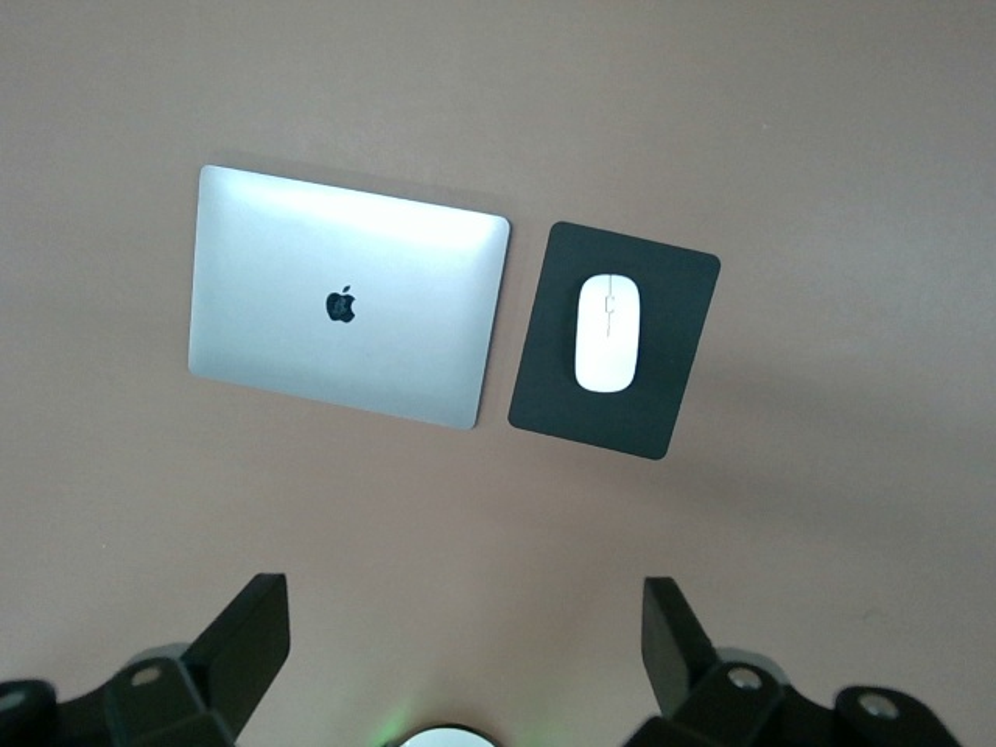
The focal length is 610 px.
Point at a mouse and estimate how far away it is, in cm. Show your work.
Location: (607, 349)
Endpoints: (604, 393), (611, 275)
Span in the image = √((611 - 604)² + (393 - 275)²) = 118 px
Actual span ≈ 11.2 cm
Distance = focal length × actual span / span in the image = 610 × 11.2 / 118 = 57.9 cm
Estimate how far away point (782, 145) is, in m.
0.545
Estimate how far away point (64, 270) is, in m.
0.614
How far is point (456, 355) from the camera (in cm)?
59.7
